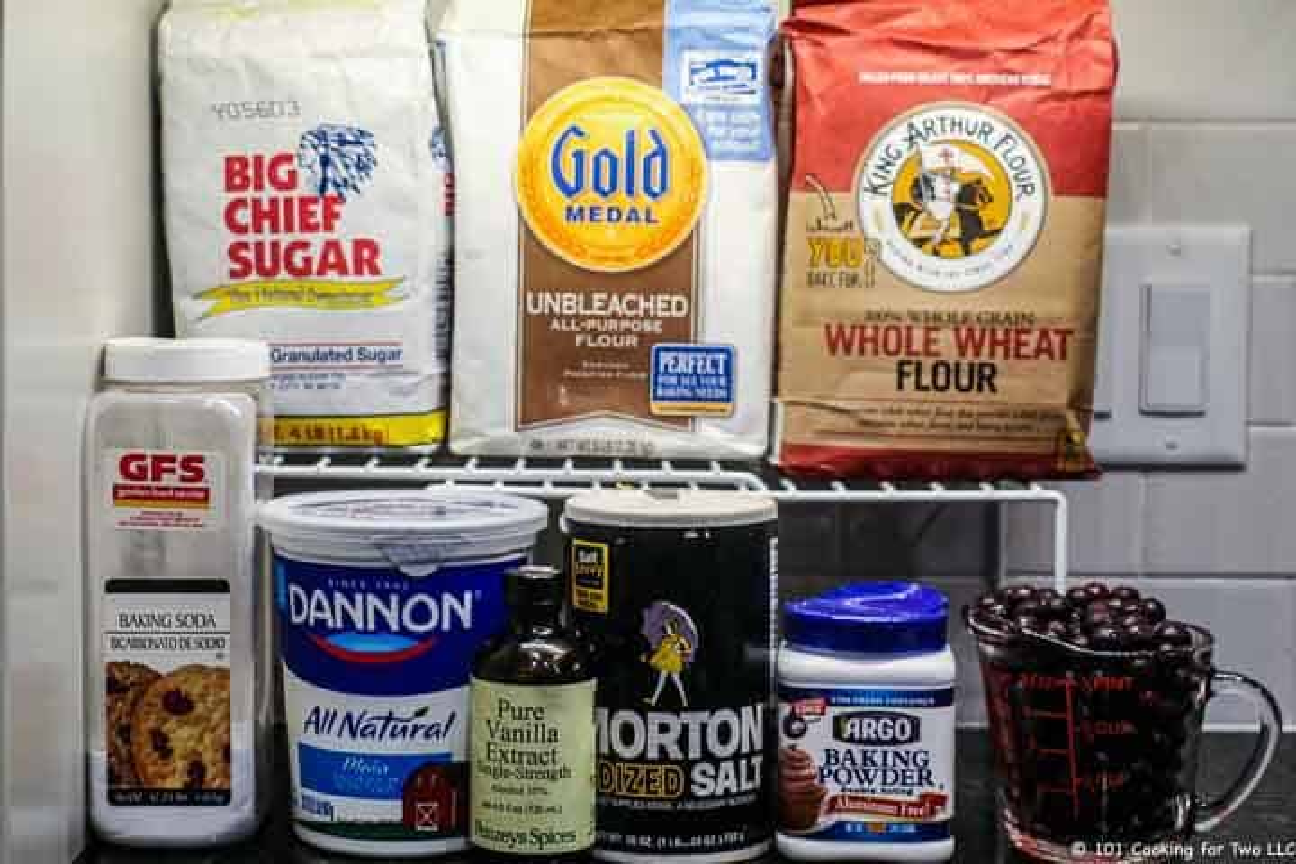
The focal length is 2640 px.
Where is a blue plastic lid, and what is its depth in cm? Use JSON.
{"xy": [870, 620], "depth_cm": 105.6}
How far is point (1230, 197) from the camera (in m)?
1.27
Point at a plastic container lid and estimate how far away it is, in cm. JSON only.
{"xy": [402, 526], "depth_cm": 104.6}
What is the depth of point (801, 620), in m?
1.07
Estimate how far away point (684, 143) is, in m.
1.18
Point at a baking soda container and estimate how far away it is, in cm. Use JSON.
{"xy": [179, 594], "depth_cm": 107.5}
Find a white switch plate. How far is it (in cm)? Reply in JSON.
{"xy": [1170, 360], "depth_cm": 126.7}
